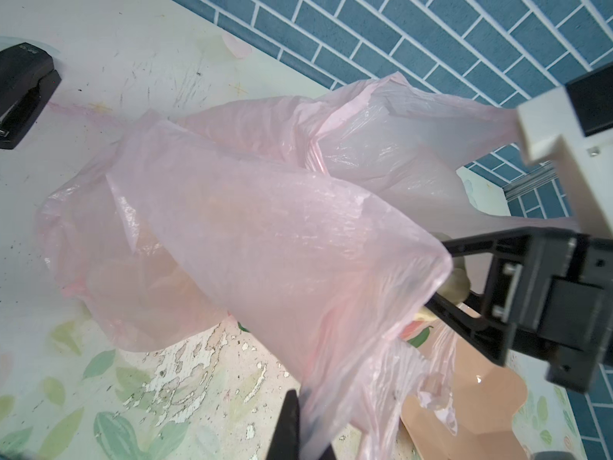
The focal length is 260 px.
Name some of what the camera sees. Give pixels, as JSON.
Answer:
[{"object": "plastic bag", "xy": [258, 239]}]

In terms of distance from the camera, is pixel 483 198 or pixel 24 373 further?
pixel 483 198

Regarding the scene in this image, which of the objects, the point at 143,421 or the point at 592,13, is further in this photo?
the point at 592,13

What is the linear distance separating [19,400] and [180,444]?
0.133m

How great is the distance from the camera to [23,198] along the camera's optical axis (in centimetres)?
24.5

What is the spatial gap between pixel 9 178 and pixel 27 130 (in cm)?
5.6

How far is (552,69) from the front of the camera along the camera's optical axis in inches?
21.73

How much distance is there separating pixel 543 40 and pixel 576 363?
24.59 inches

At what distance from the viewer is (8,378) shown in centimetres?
19.0

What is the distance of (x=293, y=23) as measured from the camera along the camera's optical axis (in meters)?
0.503

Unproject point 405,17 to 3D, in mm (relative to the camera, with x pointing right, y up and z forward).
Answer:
(171, 343, 486)

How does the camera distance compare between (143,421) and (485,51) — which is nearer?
(143,421)

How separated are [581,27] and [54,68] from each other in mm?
805

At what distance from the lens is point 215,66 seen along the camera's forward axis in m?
0.437

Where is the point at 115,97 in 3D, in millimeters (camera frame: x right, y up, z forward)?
(-243, 156, 333)

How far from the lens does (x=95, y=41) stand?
35.3 centimetres

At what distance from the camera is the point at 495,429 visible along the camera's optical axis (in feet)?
1.188

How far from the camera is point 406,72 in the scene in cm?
56.4
